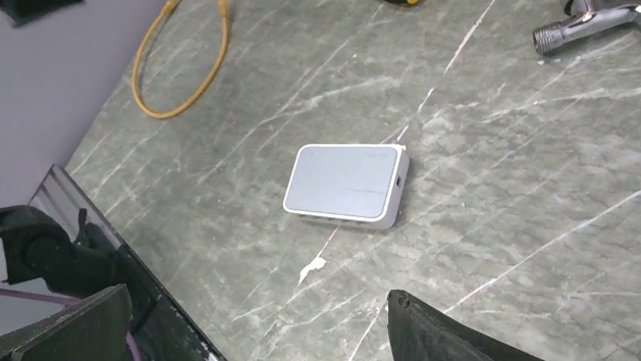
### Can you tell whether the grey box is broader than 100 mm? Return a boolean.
false

